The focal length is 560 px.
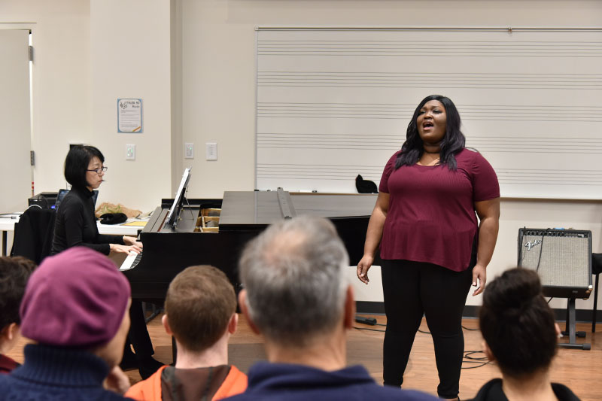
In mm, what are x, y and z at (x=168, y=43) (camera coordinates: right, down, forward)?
(-1023, -1211, 4309)

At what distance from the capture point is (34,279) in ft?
2.92

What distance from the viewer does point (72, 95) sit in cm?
465

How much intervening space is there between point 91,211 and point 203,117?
1.78m

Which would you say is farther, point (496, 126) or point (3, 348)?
point (496, 126)

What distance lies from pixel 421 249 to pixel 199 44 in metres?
2.93

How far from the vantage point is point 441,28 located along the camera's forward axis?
172 inches

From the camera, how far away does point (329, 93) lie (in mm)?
4457

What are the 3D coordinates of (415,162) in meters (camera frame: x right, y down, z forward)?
(0.50, -0.17, 2.46)

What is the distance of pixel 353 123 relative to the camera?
446 centimetres

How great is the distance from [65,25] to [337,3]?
2.23 metres

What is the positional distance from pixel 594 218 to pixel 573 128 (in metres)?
0.72

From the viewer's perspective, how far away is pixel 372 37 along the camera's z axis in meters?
4.41

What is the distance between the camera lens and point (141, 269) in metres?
2.56

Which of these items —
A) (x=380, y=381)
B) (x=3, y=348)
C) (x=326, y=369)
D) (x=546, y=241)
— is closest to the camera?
(x=326, y=369)

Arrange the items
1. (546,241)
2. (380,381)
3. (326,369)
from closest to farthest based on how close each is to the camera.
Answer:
(326,369), (380,381), (546,241)

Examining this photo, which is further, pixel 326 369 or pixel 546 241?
pixel 546 241

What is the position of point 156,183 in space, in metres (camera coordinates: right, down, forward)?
(-1.15, -0.14, 4.44)

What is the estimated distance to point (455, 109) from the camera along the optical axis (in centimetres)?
248

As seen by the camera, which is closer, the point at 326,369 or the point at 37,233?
the point at 326,369

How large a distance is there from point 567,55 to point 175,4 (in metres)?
3.07

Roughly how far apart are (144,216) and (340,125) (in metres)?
1.71

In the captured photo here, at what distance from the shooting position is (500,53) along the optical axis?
434 cm
